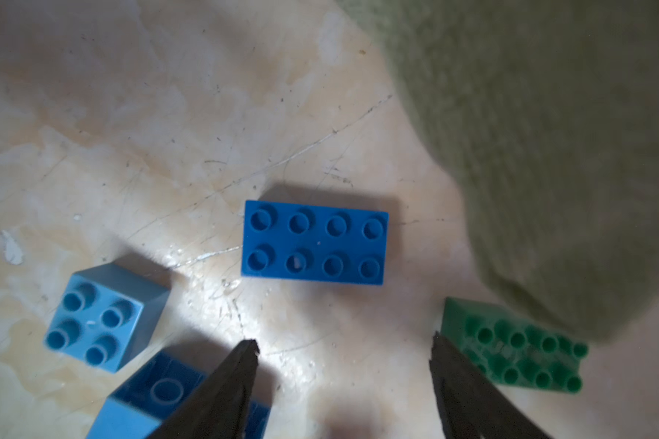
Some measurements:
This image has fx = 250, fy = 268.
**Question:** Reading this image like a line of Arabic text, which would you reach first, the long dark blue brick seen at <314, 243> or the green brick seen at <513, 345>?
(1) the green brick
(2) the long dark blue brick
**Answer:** 1

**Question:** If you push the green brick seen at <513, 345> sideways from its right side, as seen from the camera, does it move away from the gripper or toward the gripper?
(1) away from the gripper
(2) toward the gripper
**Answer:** 2

